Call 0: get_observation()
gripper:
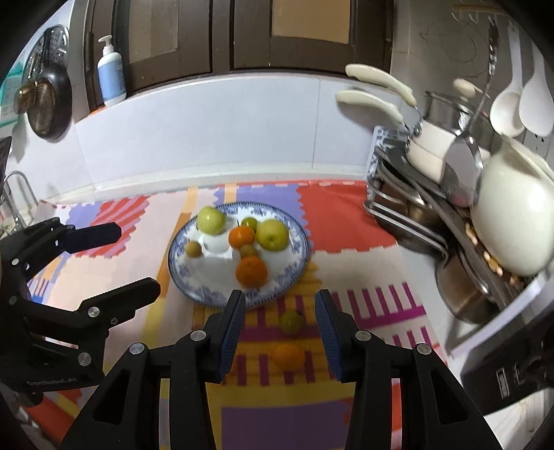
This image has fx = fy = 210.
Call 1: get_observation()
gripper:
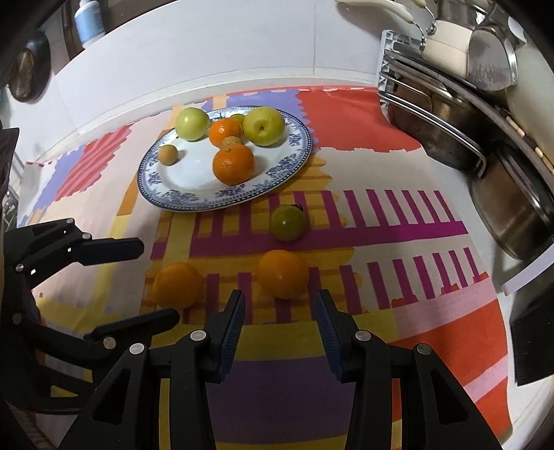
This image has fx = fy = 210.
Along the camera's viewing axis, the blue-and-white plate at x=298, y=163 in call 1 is 8.1 inches out.
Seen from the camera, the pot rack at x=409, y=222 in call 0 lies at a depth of 11.5 inches.
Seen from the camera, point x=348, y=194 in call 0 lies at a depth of 17.4 inches.
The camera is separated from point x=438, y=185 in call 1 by 8.2 inches.
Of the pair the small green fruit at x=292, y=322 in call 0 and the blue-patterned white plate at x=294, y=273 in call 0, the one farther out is the blue-patterned white plate.
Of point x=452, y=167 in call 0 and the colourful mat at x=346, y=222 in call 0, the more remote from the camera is the colourful mat at x=346, y=222 in call 0.
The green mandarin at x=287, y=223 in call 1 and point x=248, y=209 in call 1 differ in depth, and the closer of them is the green mandarin at x=287, y=223 in call 1.
